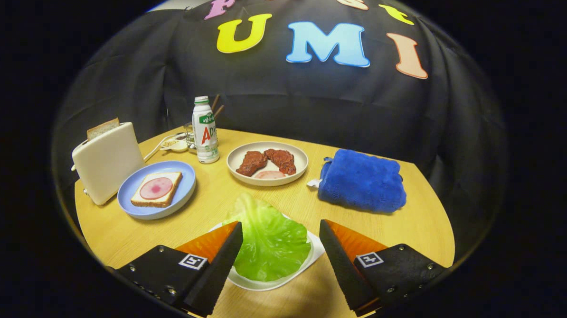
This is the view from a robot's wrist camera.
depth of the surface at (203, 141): 36.5cm.
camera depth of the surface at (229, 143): 53.7cm.
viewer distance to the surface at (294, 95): 56.9cm.
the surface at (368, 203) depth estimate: 24.1cm.
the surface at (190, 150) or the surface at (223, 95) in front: The surface at (190, 150).
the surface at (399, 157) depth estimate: 55.1cm.
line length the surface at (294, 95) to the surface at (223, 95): 34.3cm.
